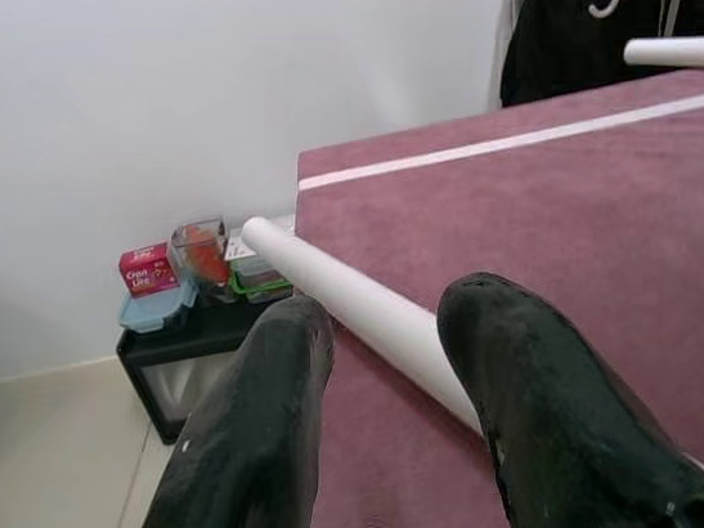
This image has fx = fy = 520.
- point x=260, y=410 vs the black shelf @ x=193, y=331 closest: Point x=260, y=410.
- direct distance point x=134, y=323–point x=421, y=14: 0.716 m.
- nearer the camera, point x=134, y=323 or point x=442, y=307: Point x=442, y=307.
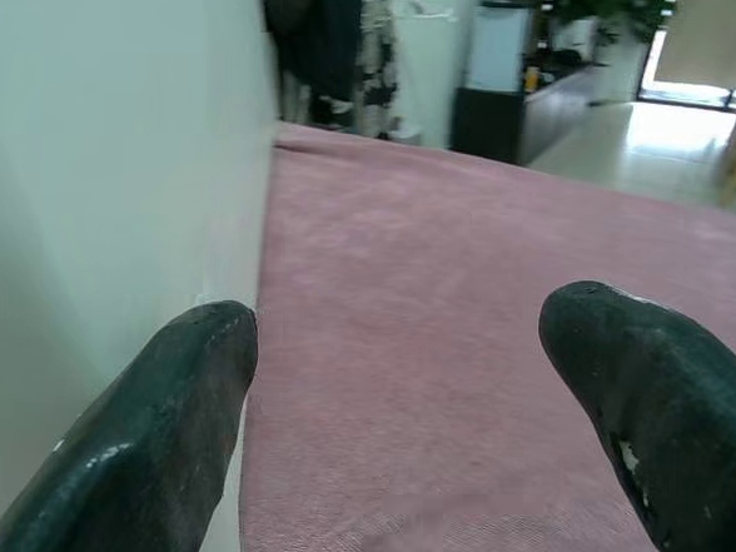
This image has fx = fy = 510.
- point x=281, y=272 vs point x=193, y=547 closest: Point x=193, y=547.
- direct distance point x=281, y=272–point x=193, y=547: 0.291 m.
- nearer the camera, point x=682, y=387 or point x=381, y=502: Point x=682, y=387.
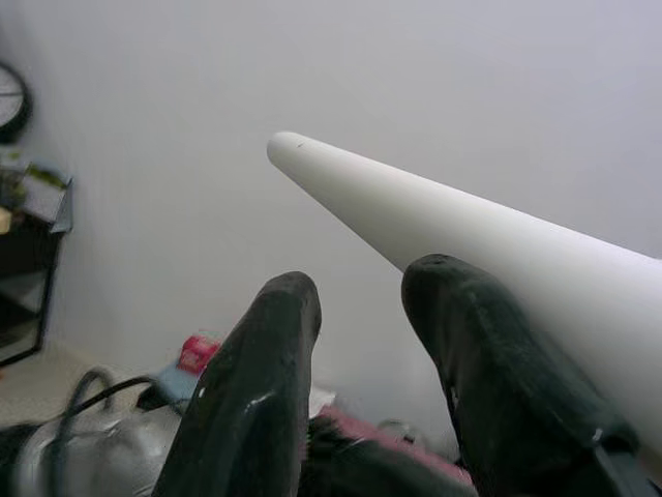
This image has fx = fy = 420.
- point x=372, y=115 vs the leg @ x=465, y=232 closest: The leg @ x=465, y=232.
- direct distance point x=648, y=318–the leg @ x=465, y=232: 0.043 m.
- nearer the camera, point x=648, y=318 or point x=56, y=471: Point x=648, y=318.
